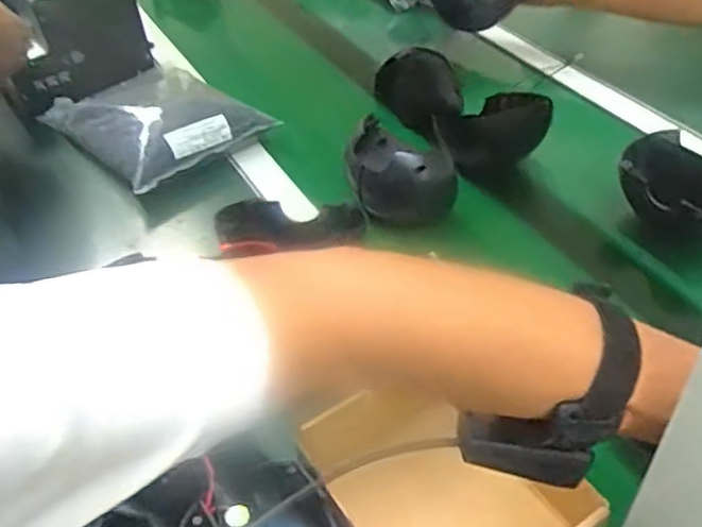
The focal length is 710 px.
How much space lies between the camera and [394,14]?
47.78 inches

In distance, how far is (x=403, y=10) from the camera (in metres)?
1.18

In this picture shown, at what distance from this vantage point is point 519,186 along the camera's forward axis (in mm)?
823

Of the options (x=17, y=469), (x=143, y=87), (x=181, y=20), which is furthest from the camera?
(x=181, y=20)

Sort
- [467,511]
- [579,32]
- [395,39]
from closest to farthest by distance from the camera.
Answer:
[467,511]
[579,32]
[395,39]

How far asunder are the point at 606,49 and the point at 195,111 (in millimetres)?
618

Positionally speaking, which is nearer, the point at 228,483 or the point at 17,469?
the point at 17,469

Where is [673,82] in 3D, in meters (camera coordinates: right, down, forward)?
(0.500, -0.280, 1.092)

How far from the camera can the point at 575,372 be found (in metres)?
0.33

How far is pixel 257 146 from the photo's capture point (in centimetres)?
85.0

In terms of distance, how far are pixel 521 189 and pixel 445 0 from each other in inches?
12.82

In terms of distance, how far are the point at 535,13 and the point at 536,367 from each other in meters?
0.78

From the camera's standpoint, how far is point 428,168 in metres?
0.69

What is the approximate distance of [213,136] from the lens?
2.691 feet

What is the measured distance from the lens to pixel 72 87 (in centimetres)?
92.1

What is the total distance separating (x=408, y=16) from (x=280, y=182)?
1.625ft

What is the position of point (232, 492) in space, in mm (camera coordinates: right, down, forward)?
(-76, 146, 451)

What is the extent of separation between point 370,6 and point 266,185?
1.908ft

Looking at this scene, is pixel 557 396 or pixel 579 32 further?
pixel 579 32

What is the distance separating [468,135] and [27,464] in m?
0.65

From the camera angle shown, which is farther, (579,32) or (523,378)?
(579,32)

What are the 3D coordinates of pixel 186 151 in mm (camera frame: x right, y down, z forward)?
(-186, -126, 796)

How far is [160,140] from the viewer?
0.78 m
